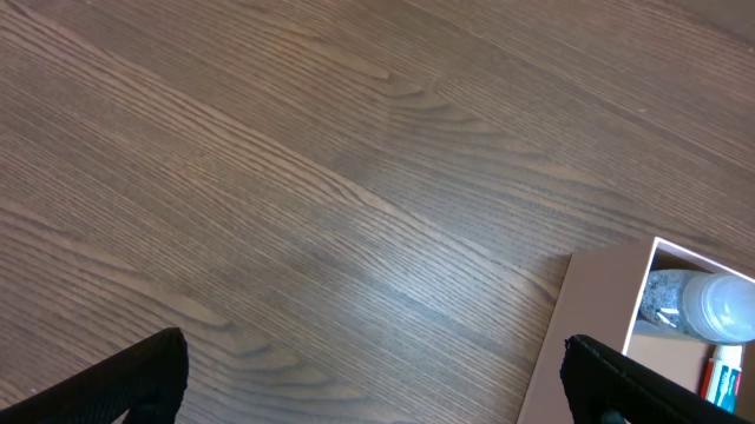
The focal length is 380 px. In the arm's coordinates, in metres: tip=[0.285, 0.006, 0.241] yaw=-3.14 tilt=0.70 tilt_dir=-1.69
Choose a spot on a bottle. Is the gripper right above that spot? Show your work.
Bottle: pixel (698, 304)
Spot straight below the gripper: (347, 318)
Error right in the picture ≈ 0.218 m
Error up in the picture ≈ 0.014 m
Picture right, in the arm's axes = (cos(yaw), sin(yaw)) = (cos(-3.14), sin(-3.14)) = (-1.000, -0.002)
Picture up, in the arm's axes = (-sin(yaw), cos(yaw)) = (0.002, -1.000)
Move = error right × picture right + error up × picture up = 0.218 × (-1.000, -0.002) + 0.014 × (0.002, -1.000) = (-0.218, -0.014) m
New position = tip + move = (0.285, 0.006) + (-0.218, -0.014) = (0.067, -0.008) m
Distance to move = √((-0.218)² + (-0.014)²) = 0.218 m
Lined up (within 0.02 m)? 0.218 ≥ 0.02, so no
